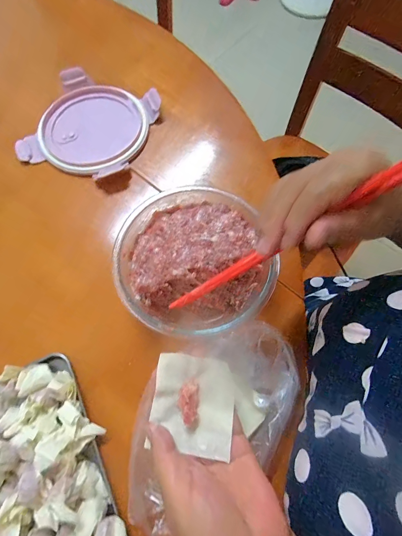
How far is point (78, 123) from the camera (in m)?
0.40
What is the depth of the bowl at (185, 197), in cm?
31.5
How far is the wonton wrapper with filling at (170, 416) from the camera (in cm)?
23.3
